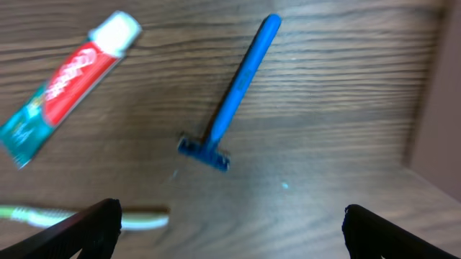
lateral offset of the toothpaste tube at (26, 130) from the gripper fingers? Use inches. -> left by 5.9 inches
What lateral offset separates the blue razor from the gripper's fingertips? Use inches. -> left by 0.8 inches
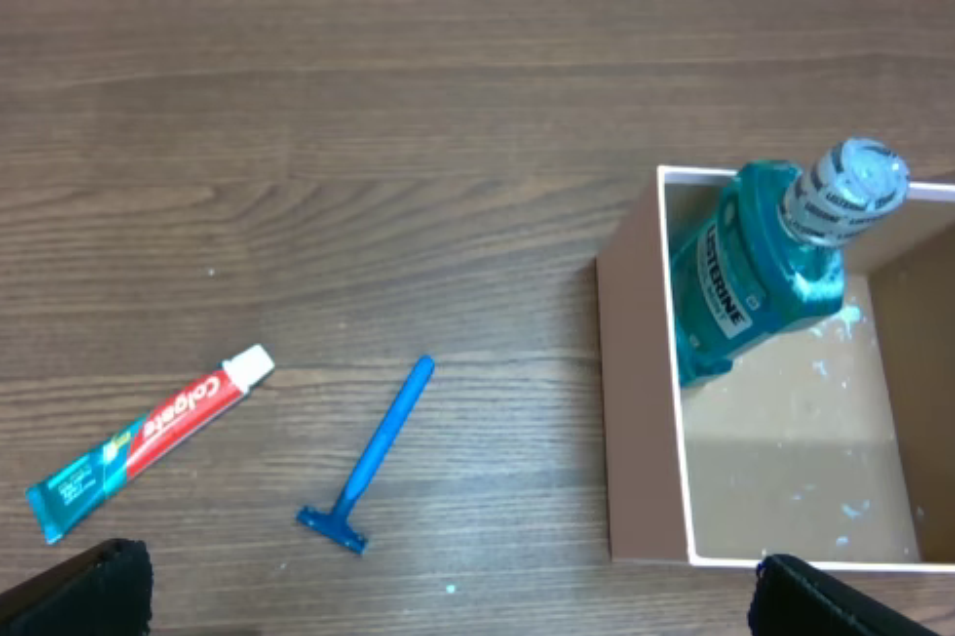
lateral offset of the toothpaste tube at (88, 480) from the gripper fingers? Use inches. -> left by 7.6 inches
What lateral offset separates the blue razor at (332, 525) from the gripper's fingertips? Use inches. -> left by 2.5 inches
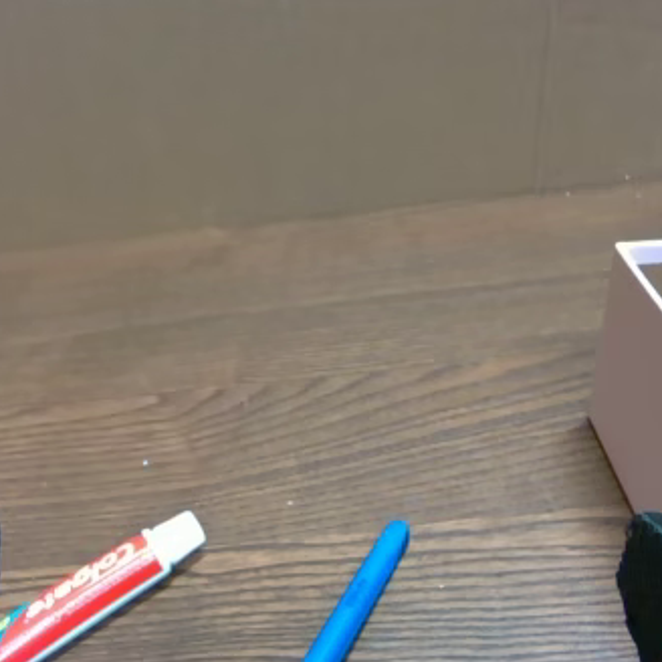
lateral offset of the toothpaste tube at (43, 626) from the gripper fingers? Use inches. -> left by 4.1 inches
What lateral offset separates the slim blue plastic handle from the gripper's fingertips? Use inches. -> right by 0.5 inches
